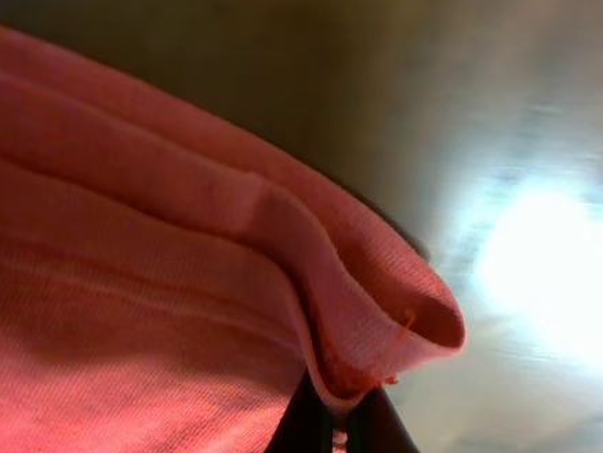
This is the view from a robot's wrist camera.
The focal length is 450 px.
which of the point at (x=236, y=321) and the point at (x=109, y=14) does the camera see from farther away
the point at (x=236, y=321)
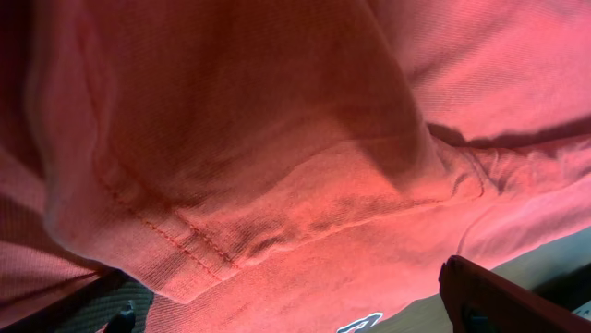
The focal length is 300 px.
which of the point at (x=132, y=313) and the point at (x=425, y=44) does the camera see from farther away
the point at (x=425, y=44)
